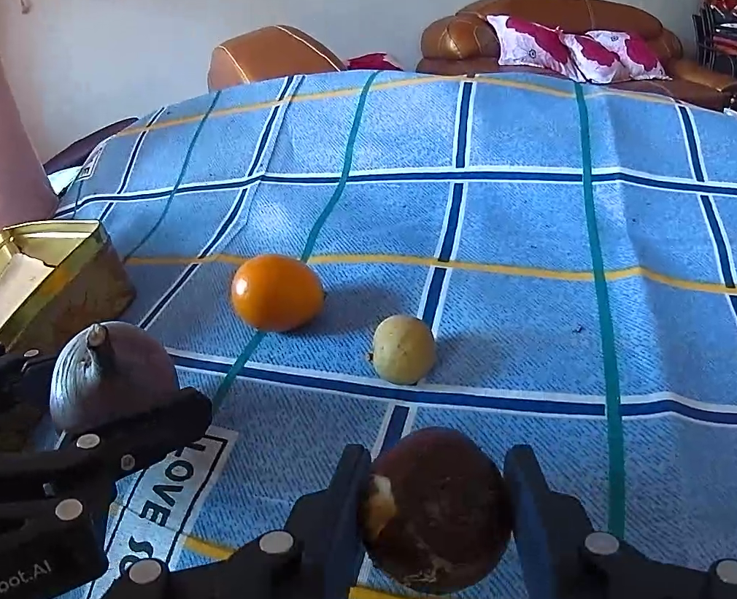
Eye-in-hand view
**As seen in the photo, which lies farther from the camera: point x=428, y=443 or point x=65, y=273?
[A] point x=428, y=443 [B] point x=65, y=273**
[B] point x=65, y=273

**Point x=374, y=59: less than 4 m from camera?
[A] No [B] Yes**
[B] Yes

**the depth at point x=213, y=411?
[A] 0.174 m [B] 0.105 m [C] 0.063 m**
[A] 0.174 m

